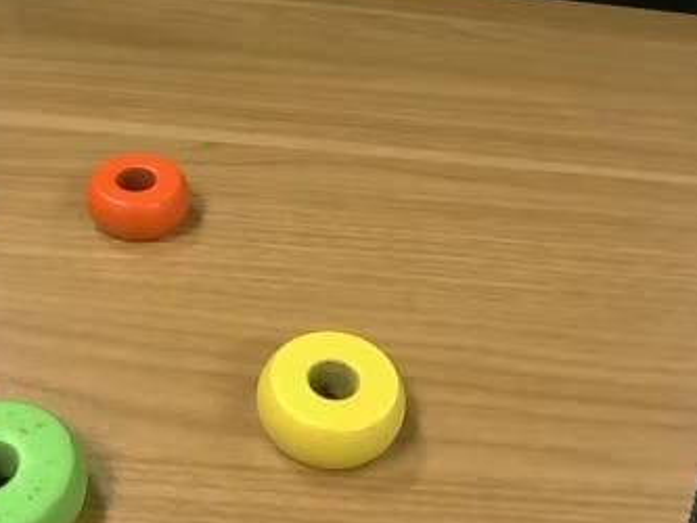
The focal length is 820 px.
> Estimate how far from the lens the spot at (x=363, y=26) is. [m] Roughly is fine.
0.53
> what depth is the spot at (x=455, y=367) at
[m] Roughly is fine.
0.31
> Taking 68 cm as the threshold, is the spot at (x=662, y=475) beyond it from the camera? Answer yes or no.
no
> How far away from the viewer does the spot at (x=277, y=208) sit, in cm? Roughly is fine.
37
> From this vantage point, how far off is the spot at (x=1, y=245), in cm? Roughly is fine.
33
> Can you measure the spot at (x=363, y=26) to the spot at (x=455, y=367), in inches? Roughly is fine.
11
